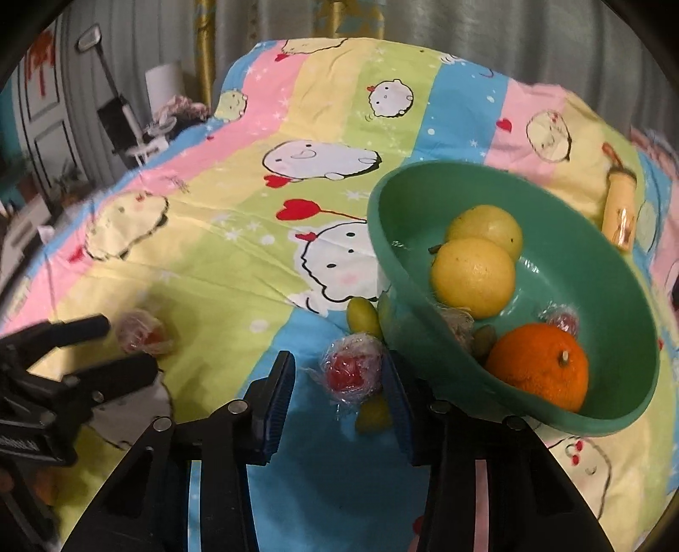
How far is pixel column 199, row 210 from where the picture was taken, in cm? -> That's 24.7 centimetres.
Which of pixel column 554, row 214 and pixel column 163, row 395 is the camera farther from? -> Pixel column 554, row 214 is deeper.
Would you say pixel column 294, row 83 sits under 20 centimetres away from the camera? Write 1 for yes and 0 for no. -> 0
